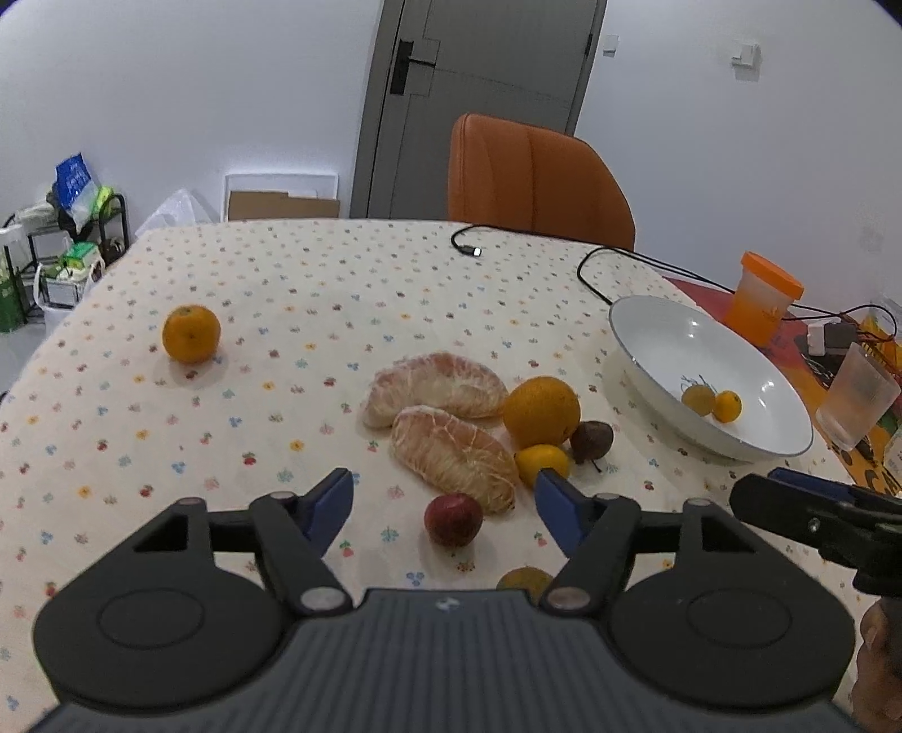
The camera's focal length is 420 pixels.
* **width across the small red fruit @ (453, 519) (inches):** 1.0
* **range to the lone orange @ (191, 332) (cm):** 21.7
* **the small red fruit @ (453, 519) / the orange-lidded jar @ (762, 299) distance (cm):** 51.4
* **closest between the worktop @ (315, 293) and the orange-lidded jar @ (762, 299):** worktop
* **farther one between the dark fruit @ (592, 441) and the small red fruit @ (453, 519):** dark fruit
